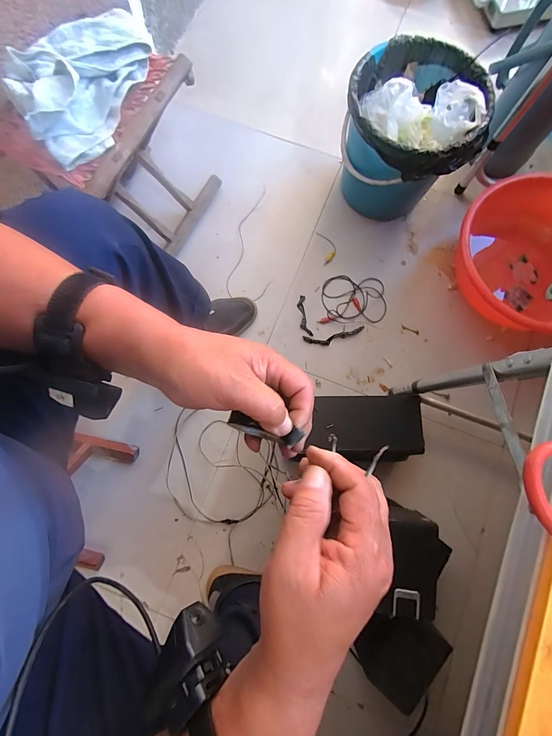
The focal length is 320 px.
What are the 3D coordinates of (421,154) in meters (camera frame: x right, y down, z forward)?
(0.268, -0.394, 0.584)

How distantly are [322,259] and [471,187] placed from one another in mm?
422

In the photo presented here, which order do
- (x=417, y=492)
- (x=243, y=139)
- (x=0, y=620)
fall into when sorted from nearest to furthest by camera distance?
(x=0, y=620) < (x=417, y=492) < (x=243, y=139)

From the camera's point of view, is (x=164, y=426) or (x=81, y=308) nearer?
(x=81, y=308)

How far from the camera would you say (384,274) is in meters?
0.803

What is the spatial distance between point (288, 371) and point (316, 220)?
0.695m

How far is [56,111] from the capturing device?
48.8 cm

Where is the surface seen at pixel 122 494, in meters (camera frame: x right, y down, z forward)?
(-0.351, 0.290, 0.725)

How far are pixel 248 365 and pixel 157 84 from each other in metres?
0.617

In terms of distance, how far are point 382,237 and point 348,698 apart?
3.393 feet

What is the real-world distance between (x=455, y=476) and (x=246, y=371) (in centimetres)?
72.0

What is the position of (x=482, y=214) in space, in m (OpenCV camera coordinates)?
(0.485, -0.361, 0.745)

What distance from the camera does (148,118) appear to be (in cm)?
54.6

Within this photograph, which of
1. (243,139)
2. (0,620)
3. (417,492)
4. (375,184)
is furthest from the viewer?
(243,139)

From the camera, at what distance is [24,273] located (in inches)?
9.04

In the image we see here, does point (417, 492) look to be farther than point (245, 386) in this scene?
Yes

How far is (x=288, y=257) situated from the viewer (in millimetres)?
817

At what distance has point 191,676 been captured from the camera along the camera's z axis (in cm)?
19.9

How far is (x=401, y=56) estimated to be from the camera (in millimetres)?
633

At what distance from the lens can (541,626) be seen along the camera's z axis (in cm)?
19.8

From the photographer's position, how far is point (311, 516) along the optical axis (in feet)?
0.623

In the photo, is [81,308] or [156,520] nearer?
[81,308]

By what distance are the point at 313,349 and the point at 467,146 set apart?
0.492 meters
